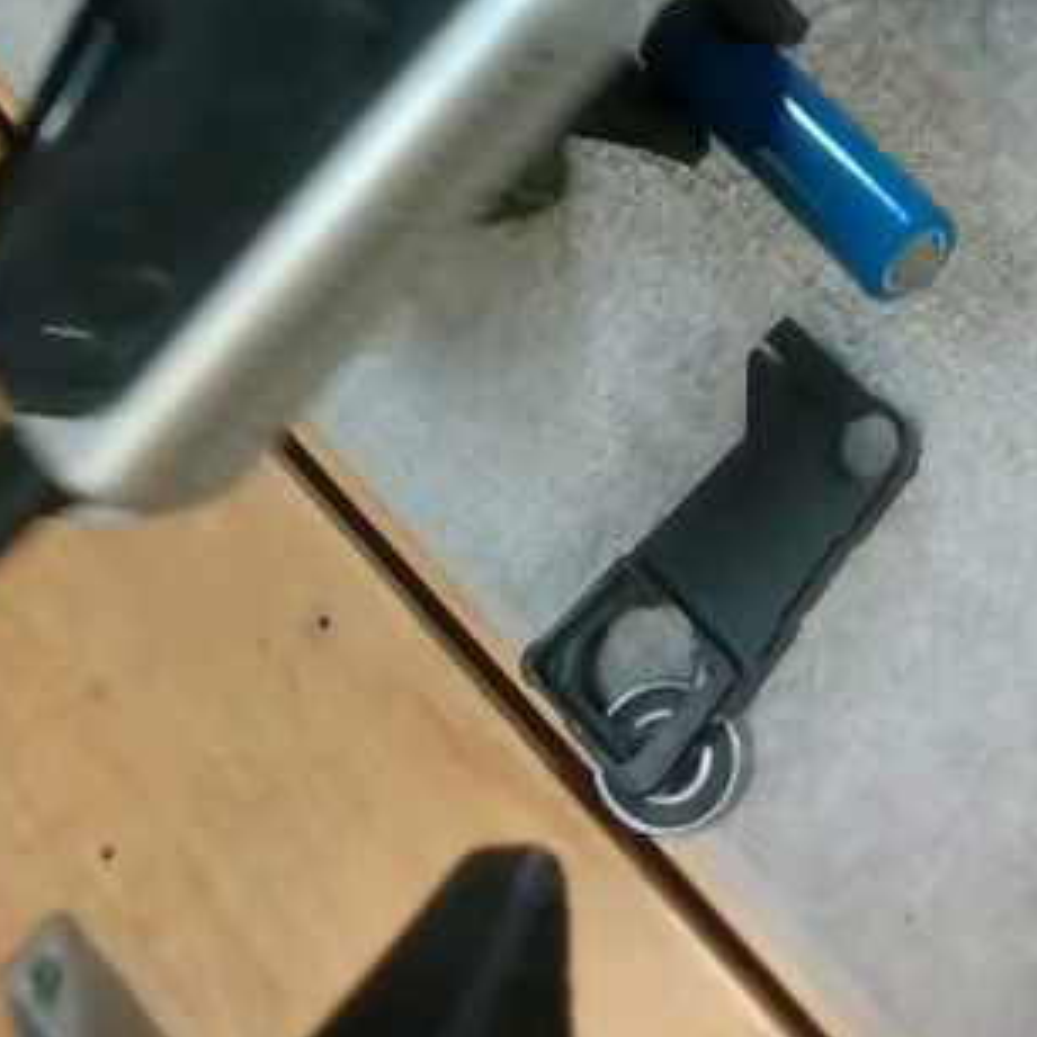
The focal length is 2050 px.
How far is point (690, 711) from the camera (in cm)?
41.3
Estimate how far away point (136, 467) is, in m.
0.220
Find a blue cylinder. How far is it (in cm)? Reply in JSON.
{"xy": [863, 207], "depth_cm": 31.2}
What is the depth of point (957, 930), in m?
0.402
